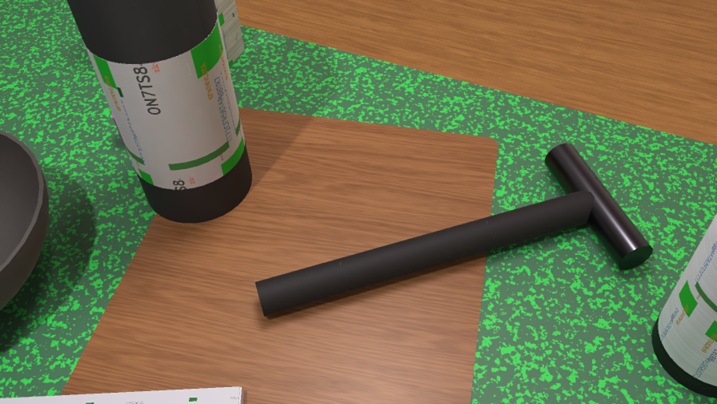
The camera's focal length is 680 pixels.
The spot at pixel (x=585, y=42) nearer to the lens than the hammer near (x=473, y=240)? True or false?

False

Depth reading at the spot at pixel (x=94, y=396)? I need it in cm.

Approximately 43 cm

Camera distance of the spot at pixel (x=155, y=179)? I need it in cm.

Approximately 50 cm

For this photo, is the spot at pixel (x=9, y=293) or the spot at pixel (x=270, y=216) closer to the camera?

The spot at pixel (x=9, y=293)

